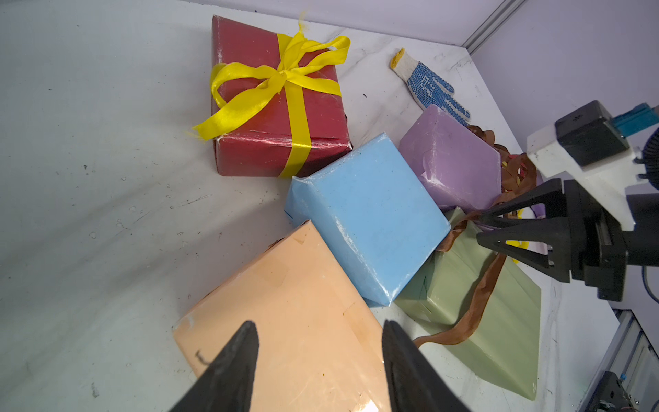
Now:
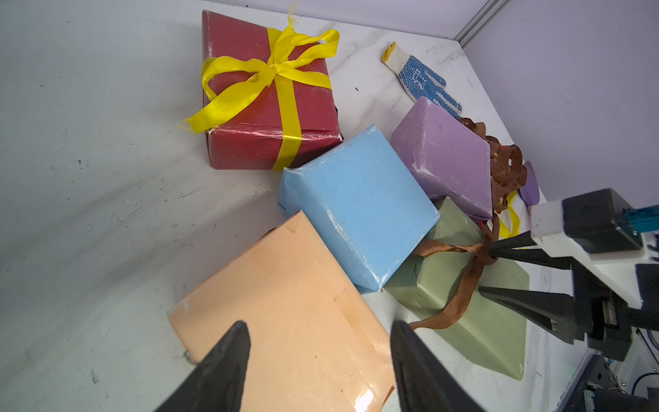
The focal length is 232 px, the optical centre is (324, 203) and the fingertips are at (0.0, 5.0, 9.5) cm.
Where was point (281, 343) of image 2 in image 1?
[288, 360]
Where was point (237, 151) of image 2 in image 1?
[245, 159]
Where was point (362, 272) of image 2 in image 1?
[372, 286]
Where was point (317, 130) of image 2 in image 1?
[327, 138]
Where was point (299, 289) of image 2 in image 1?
[306, 303]
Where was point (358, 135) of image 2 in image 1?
[368, 144]
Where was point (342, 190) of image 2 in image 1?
[351, 200]
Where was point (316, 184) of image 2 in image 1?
[326, 194]
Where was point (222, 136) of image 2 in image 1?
[230, 143]
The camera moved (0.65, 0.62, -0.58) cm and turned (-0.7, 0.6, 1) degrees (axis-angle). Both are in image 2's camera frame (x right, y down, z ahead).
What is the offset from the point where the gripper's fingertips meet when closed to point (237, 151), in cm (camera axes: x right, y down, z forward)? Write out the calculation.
Same point in image 1: (245, 159)
Lens distortion: small
Corrected for the turn = (245, 159) rotated by (0.7, -0.6, -1) degrees = (241, 157)
Parallax in y = 157 - 151 = 6 px, too small to triangulate
Estimated depth ≈ 23.1 cm
Right of the camera ≈ -8.6 cm
Down from the camera ≈ -4.8 cm
Offset = (right, down, depth) - fingertips = (-8.6, -4.8, 23.1) - (0.0, 5.0, 9.5) = (-8.6, -9.8, 13.6) cm
Between the fingers? no
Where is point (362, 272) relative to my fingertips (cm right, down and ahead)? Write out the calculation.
Same point in image 1: (372, 286)
Lens distortion: small, but non-square pixels can throw off triangulation
Estimated depth ≈ 21.3 cm
Right of the camera ≈ 3.5 cm
Down from the camera ≈ 6.0 cm
Offset = (right, down, depth) - fingertips = (3.5, 6.0, 21.3) - (0.0, 5.0, 9.5) = (3.5, 1.0, 11.8) cm
Between the fingers? no
